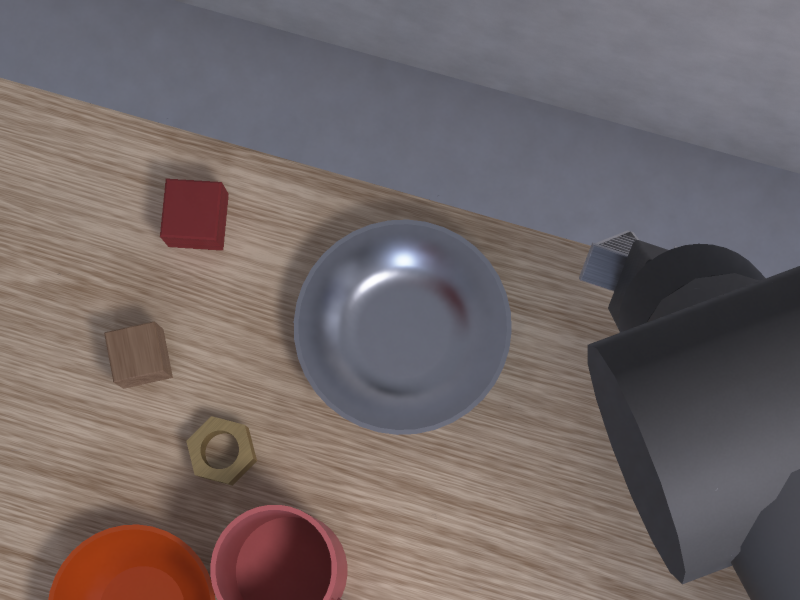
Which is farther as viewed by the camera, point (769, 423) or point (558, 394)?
point (558, 394)

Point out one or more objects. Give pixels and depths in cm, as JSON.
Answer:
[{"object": "block", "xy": [194, 214], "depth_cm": 102.5}, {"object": "bowl", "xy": [402, 327], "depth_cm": 103.7}]

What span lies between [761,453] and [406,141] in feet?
4.56

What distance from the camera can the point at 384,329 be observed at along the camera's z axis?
3.404 feet

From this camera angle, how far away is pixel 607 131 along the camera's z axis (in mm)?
1896

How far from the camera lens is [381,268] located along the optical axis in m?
1.04

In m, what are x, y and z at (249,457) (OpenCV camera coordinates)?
(-0.095, 0.100, 1.009)

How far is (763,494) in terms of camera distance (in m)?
0.54

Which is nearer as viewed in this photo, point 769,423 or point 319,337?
point 769,423

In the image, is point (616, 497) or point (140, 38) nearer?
point (616, 497)

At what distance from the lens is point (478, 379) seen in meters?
1.01

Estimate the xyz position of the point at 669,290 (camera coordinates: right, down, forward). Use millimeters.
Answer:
(110, -4, 652)

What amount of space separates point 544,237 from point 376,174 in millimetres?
863

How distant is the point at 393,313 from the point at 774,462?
518 millimetres

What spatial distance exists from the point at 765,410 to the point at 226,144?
597mm

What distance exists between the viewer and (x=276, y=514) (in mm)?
981

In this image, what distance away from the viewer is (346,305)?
1.04 meters

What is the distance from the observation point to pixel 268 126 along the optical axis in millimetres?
1912
